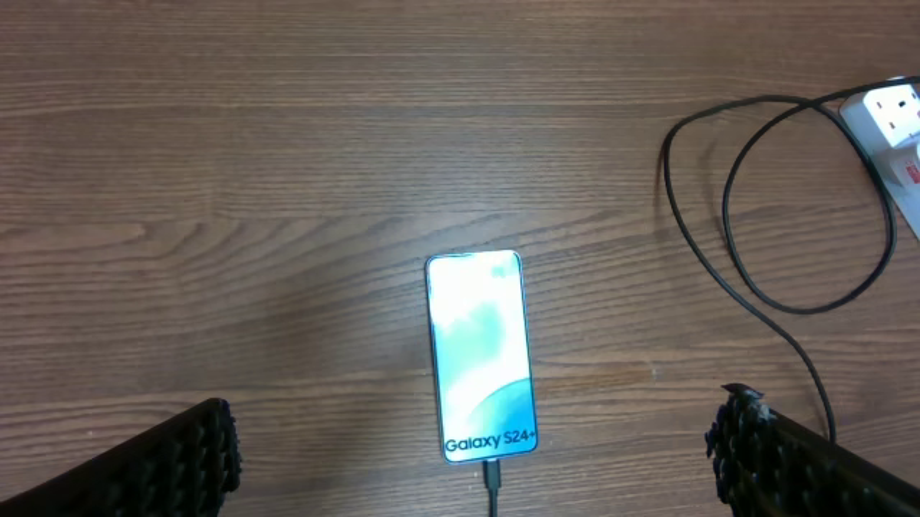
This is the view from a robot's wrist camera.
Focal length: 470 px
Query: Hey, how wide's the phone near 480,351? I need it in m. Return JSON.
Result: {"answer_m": 0.073}
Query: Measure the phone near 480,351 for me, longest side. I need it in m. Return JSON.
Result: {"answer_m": 0.156}
